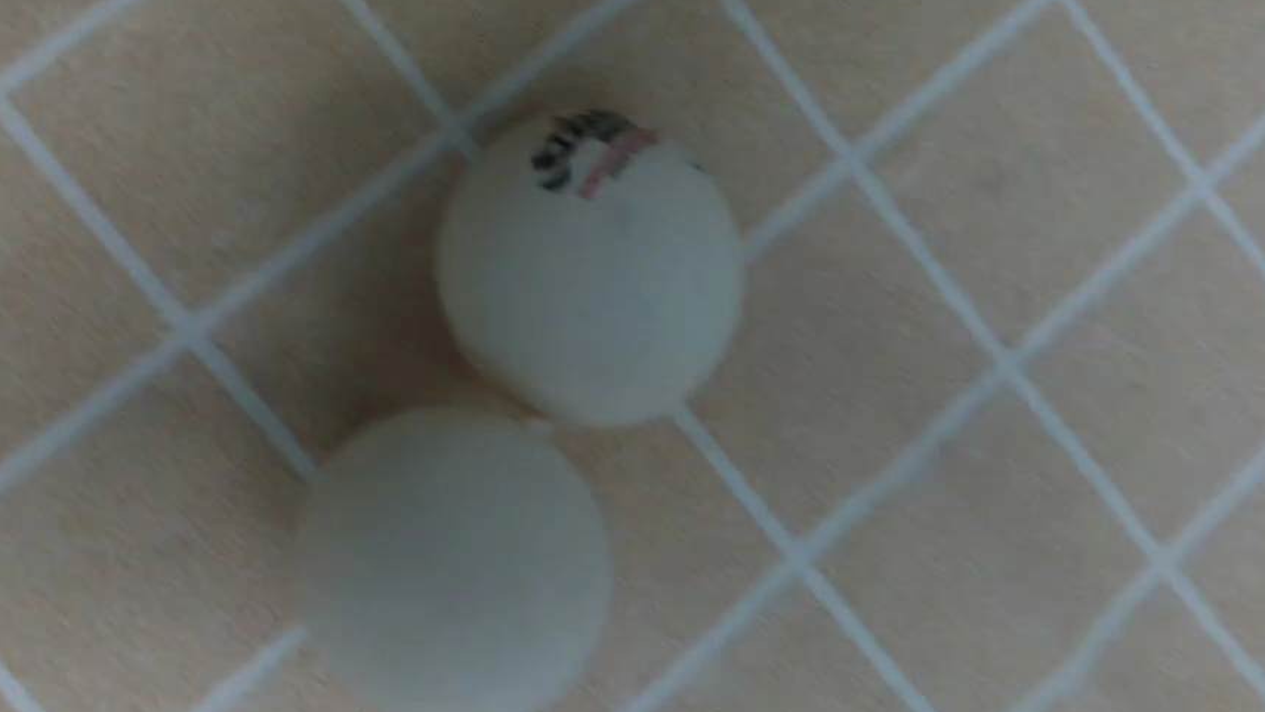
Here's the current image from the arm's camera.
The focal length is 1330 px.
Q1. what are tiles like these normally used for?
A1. They're normally used to cover floors or walls.

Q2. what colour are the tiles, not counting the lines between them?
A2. The tiles are a tan or beige colour.

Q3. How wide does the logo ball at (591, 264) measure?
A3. 4.0 cm

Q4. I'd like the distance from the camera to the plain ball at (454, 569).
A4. 15.2 cm

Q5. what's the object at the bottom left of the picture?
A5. a plain white ball

